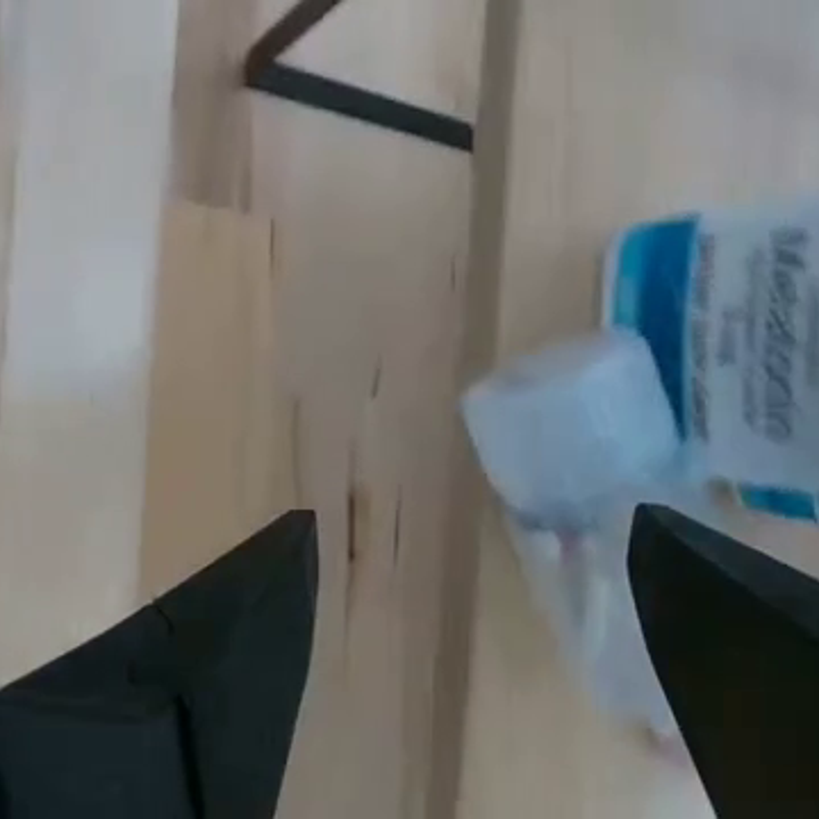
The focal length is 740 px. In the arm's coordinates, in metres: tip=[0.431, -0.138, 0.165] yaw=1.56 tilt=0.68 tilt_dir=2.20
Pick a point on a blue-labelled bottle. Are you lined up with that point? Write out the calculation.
Blue-labelled bottle: pixel (806, 342)
Going straight down, the gripper lands at: (169, 479)
Error right in the picture ≈ 0.044 m
Error up in the picture ≈ 0.030 m
Picture right, in the arm's axes = (cos(yaw), sin(yaw)) = (cos(1.56), sin(1.56)) = (0.011, 1.000)
Picture up, in the arm's axes = (-sin(yaw), cos(yaw)) = (-1.000, 0.011)
Move = error right × picture right + error up × picture up = 0.044 × (0.011, 1.000) + 0.030 × (-1.000, 0.011) = (-0.030, 0.044) m
Target = tip + move = (0.431, -0.138) + (-0.030, 0.044) = (0.401, -0.094) m
Distance to move = √((-0.030)² + 0.044²) = 0.053 m
Lined up (within 0.02 m)? 0.053 ≥ 0.02, so no
